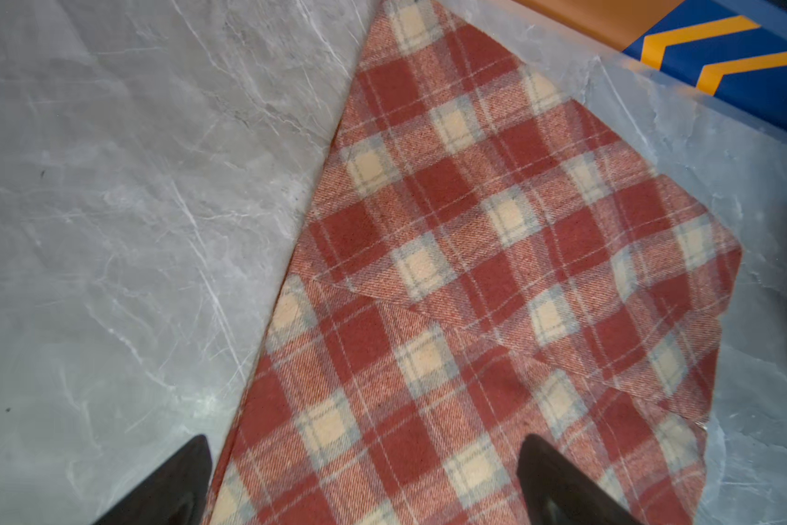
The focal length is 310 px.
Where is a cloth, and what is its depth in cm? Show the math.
Pixel: (504, 296)
Opposite edges: (288, 270), (706, 415)
Size in pixels = √((706 - 288)² + (415 - 270)²) = 442 px
Actual size ≈ 41.7 cm
Distance = focal length × actual size / size in pixels = 310 × 41.7 / 442 = 29.2 cm
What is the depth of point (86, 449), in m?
0.221
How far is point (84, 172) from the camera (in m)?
0.234
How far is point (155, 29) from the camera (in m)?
0.251
